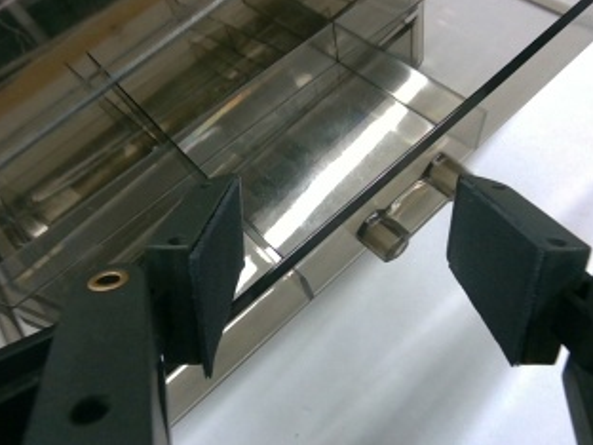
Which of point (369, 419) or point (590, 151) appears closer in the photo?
point (369, 419)

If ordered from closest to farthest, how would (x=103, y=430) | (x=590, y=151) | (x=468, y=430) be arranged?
(x=103, y=430)
(x=468, y=430)
(x=590, y=151)

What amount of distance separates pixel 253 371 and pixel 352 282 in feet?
0.192

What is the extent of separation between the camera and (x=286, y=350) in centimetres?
18.1

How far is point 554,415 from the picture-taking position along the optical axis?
0.145 m

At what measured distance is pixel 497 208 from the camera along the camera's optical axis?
8.6cm

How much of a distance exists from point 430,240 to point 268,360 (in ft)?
0.300

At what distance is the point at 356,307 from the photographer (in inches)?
7.20

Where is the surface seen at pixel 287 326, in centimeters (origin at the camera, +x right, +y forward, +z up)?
(-0.4, 18.6, -4.6)

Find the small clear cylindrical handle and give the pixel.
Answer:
(405, 215)

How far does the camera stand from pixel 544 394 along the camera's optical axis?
0.149 meters

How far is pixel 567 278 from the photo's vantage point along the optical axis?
7.4cm

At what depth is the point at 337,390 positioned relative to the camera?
16.7cm

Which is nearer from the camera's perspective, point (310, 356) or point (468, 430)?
point (468, 430)

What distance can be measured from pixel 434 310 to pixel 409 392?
35 mm

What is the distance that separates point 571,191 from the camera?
0.612 ft

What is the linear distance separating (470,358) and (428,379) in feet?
0.062

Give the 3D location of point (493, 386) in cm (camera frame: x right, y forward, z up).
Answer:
(7.6, 15.4, -6.3)
